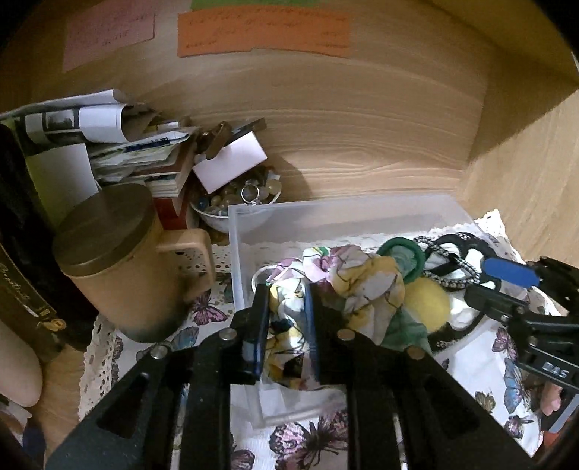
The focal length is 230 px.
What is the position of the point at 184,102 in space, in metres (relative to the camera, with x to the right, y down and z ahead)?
(-0.127, -0.159, 0.220)

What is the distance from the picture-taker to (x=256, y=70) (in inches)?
8.48

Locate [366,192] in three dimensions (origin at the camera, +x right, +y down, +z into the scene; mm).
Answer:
(130, -73, 370)

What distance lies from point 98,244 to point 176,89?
206 mm

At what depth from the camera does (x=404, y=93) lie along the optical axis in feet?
0.851

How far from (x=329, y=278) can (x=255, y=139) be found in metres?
0.158

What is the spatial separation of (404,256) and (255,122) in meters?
0.194

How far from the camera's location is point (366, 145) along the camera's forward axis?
313 mm

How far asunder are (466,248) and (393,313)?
124 mm

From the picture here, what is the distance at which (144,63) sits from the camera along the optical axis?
0.169m

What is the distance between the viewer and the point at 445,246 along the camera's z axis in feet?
0.587

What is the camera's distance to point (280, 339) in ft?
0.321

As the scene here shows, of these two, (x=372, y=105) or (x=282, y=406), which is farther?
(x=372, y=105)

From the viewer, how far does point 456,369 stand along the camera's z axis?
147 millimetres

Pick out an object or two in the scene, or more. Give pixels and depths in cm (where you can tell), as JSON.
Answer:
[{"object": "floral fabric scrunchie", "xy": [349, 287], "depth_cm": 12.2}, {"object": "hair tie", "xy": [450, 265]}, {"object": "tan lidded mug", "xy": [122, 261], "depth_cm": 10.5}, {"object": "clear plastic box", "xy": [327, 216]}]

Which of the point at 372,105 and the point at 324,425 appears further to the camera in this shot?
the point at 372,105

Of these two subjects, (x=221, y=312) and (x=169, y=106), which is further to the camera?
(x=169, y=106)

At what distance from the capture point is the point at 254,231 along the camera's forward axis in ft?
0.697
